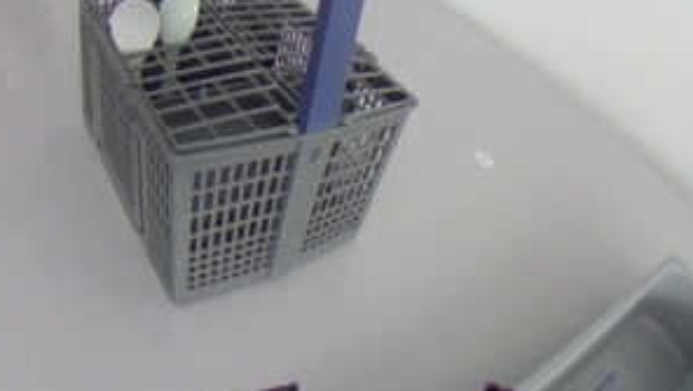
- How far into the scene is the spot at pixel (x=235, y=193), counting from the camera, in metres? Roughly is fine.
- About 0.26 m.
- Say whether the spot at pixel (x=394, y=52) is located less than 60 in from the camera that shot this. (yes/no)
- yes
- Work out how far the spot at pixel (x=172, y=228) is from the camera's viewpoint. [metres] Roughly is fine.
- It's roughly 0.26 m from the lens.
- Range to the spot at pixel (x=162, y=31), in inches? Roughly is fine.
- It's 11 in away.
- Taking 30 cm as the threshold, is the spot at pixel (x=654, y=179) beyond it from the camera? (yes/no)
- yes
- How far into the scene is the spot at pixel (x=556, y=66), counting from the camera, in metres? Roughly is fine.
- I'd say 0.70 m.
